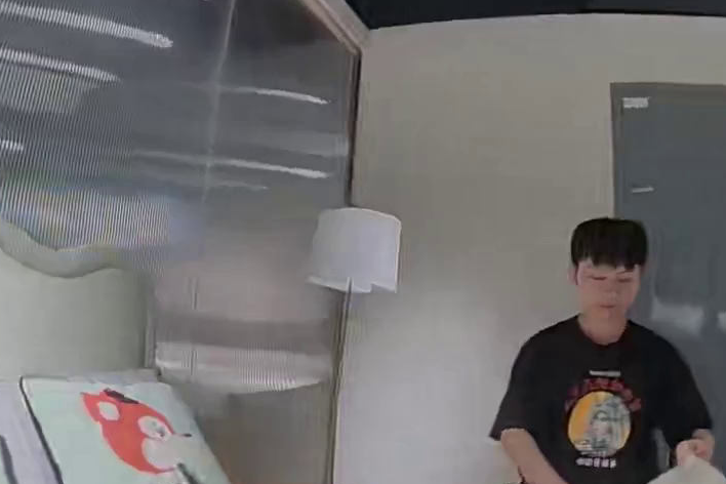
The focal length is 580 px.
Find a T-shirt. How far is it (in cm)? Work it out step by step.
Position in the image: (590, 402)
Endpoints: (522, 348), (655, 441)
Size in pixels = sqrt((655 - 522)**2 + (441 - 348)**2) = 162 px
True size ~ 42.0 cm
Distance from the camera = focal length * true size / size in pixels = 580 * 42.0 / 162 = 150.4 cm
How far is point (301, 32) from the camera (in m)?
2.568
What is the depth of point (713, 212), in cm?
252.3
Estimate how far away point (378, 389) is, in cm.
295.9
